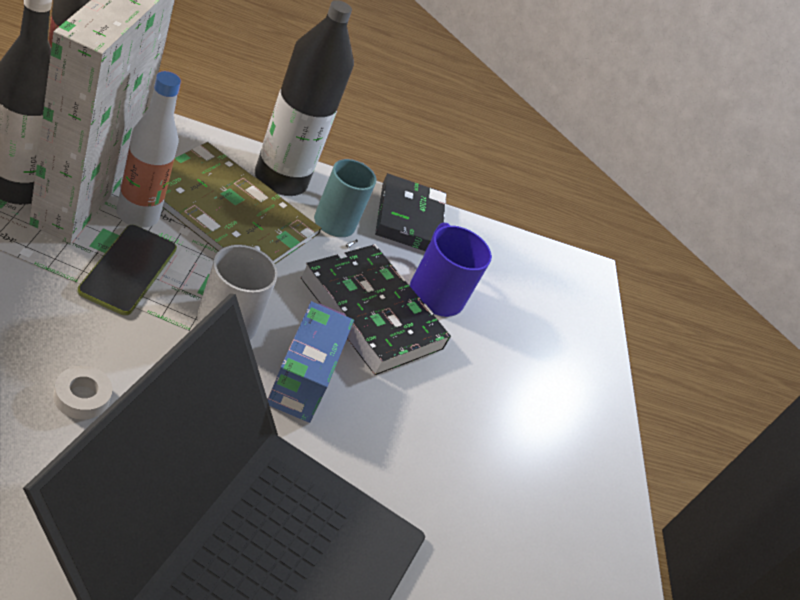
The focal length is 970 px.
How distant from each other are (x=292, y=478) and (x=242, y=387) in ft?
0.419

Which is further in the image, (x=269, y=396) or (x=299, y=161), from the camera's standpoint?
(x=299, y=161)

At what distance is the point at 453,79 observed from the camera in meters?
3.750

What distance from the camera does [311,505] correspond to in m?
1.126

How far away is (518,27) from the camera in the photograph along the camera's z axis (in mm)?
3756

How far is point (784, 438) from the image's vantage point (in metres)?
2.157

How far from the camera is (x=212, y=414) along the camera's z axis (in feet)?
3.476

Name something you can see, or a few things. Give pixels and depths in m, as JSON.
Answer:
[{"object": "book", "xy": [376, 308], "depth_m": 1.362}, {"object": "mug", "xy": [242, 275], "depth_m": 1.282}]

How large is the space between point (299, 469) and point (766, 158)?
2.539 m

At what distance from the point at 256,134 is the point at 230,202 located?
170.8 centimetres

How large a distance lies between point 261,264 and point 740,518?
4.810 ft

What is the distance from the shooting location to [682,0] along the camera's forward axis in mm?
3257

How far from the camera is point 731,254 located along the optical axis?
340.4 cm

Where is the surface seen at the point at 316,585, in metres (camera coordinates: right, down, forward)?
(-0.091, 0.311, 1.060)

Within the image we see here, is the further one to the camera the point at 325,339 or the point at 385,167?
the point at 385,167

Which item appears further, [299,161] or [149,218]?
[299,161]

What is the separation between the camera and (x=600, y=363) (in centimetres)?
149.9

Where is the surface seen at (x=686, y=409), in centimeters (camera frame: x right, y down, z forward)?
(85.6, 32.7, 290.7)
